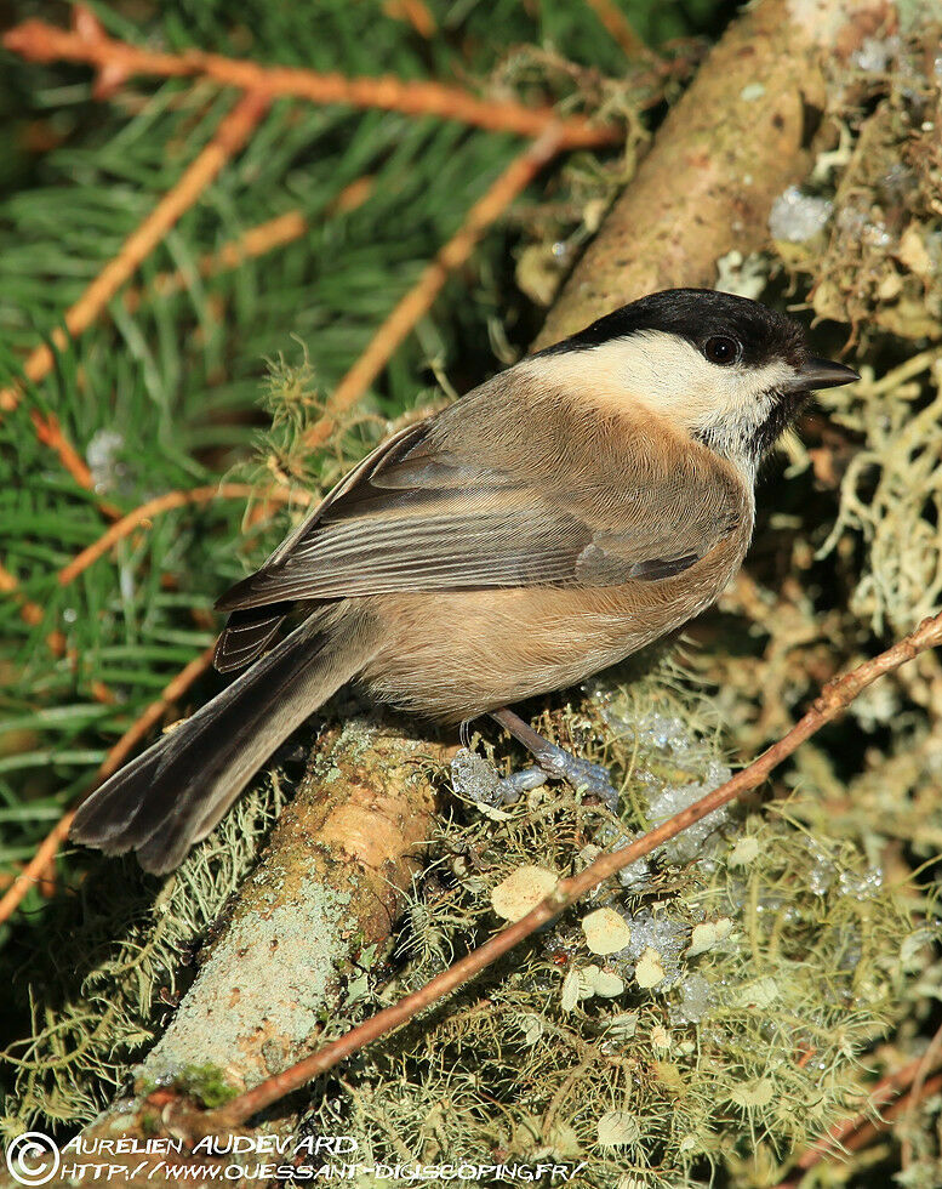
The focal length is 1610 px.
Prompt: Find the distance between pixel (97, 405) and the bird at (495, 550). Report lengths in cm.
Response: approximately 5.5 cm

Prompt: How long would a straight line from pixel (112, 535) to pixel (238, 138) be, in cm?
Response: approximately 5.8 cm

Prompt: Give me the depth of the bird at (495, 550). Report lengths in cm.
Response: approximately 19.0 cm

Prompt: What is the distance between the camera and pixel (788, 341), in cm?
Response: approximately 19.8 cm

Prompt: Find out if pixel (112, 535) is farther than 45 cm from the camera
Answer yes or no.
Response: no

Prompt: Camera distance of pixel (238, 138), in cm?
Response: approximately 21.2 cm

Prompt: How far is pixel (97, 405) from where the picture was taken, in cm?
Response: approximately 20.3 cm

